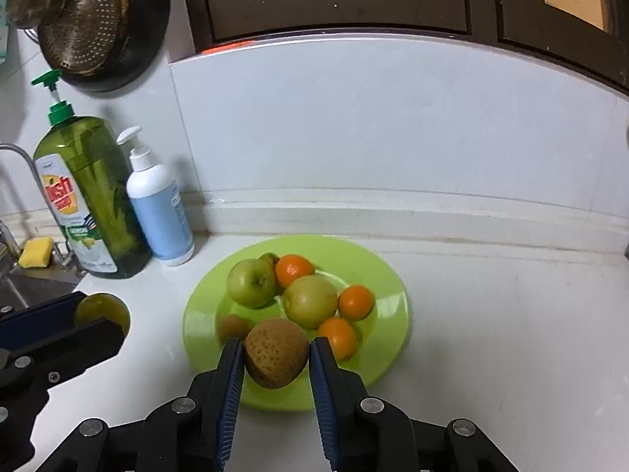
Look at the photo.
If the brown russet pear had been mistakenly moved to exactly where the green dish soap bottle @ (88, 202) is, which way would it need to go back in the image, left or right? right
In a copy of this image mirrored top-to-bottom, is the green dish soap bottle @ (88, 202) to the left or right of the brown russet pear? left
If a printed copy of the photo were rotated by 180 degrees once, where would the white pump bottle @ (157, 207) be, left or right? right
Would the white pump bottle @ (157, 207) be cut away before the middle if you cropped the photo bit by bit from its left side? yes
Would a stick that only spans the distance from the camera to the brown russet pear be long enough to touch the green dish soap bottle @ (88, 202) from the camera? no
